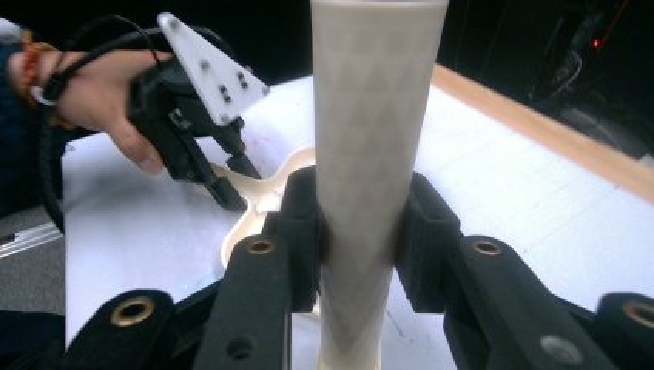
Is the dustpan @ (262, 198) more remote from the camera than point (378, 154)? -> yes
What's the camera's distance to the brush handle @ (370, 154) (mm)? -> roughly 71 mm
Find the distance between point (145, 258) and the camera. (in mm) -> roughly 283 mm
